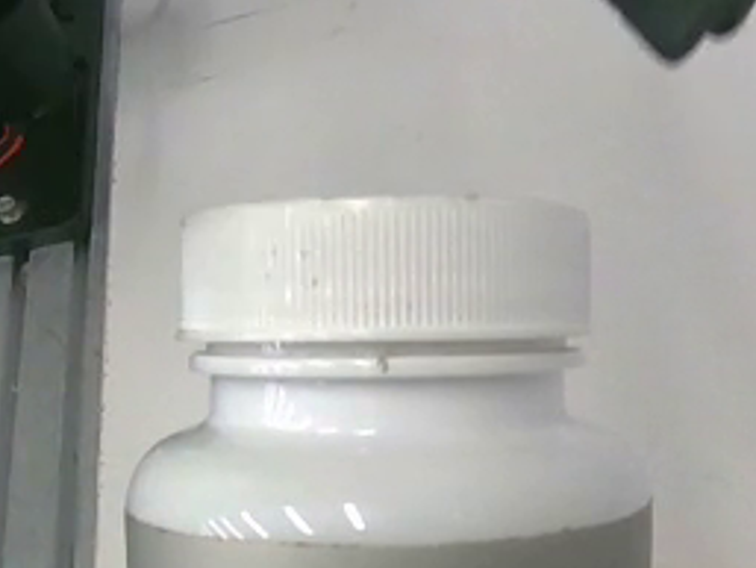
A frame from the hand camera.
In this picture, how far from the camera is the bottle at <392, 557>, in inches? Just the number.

3.4

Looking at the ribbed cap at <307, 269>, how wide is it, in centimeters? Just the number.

1.1

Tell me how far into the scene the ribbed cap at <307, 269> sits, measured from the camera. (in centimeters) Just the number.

9.0

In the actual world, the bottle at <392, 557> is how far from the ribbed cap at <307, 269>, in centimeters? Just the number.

2.4

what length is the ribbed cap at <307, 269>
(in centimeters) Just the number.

3.5

